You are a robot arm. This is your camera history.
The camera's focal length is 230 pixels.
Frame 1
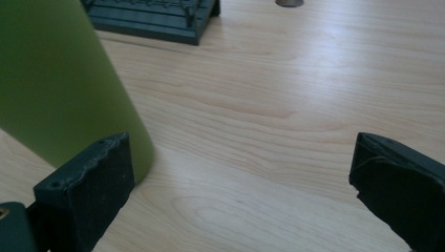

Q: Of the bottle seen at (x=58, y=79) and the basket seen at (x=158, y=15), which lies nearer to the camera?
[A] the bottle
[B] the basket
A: [A]
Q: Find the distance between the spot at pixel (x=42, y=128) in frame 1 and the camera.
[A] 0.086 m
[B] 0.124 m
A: [B]
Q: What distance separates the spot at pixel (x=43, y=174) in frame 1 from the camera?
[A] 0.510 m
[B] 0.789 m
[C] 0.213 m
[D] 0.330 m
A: [C]
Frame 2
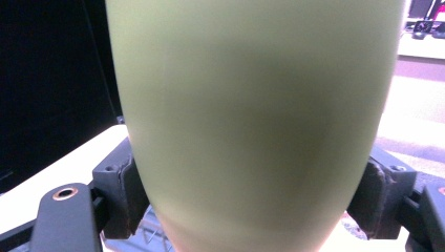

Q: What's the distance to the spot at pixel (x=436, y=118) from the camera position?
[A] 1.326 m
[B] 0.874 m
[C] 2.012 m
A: [A]
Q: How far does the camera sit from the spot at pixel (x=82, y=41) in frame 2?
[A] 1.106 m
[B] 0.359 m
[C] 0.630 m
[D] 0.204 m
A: [A]
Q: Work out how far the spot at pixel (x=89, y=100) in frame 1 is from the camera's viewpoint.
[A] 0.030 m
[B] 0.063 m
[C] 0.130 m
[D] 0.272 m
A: [C]
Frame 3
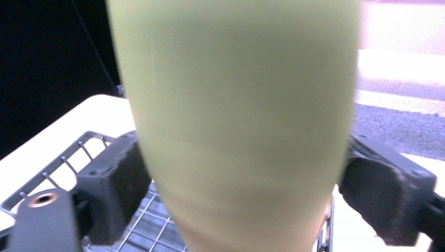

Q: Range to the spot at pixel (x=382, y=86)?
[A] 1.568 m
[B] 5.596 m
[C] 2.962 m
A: [A]
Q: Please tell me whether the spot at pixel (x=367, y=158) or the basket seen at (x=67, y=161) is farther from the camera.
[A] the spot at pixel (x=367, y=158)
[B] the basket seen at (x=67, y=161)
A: [B]
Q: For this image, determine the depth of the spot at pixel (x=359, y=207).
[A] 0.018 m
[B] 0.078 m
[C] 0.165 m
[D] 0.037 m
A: [B]
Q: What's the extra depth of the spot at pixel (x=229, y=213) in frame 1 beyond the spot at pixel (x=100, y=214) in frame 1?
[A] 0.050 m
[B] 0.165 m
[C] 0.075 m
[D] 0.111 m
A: [D]
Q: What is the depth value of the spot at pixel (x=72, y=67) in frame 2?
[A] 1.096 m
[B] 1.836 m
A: [A]
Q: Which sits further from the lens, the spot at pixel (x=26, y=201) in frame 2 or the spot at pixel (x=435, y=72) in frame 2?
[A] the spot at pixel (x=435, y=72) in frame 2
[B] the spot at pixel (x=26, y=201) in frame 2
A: [A]
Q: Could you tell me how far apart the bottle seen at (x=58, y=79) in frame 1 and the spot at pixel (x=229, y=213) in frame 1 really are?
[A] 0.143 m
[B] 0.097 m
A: [A]
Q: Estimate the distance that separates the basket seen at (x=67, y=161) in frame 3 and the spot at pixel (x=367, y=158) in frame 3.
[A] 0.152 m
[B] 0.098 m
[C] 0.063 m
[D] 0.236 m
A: [D]
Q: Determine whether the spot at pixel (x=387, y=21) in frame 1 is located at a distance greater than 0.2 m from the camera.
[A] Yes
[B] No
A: [A]
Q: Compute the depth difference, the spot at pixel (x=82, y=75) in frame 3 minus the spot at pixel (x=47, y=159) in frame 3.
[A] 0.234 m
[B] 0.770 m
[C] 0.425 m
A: [B]
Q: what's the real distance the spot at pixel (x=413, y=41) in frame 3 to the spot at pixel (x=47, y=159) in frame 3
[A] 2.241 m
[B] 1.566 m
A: [B]
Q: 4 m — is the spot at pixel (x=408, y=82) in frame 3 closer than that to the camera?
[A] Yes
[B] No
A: [A]
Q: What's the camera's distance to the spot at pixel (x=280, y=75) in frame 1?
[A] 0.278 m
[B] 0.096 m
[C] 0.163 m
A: [A]
